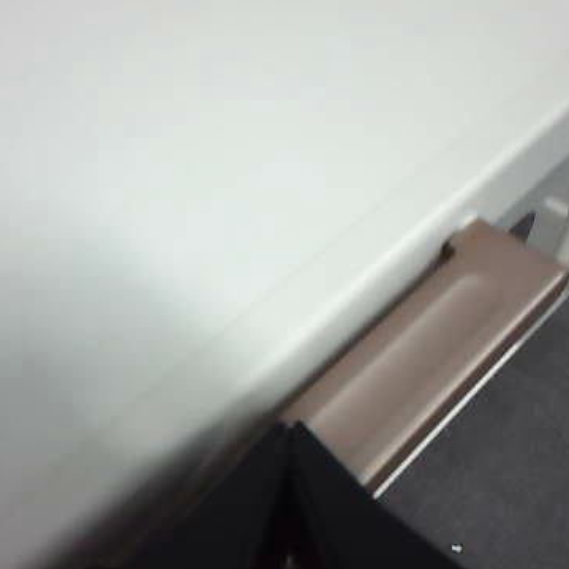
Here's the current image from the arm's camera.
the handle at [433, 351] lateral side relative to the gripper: right
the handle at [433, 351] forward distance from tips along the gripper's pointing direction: 0.041 metres
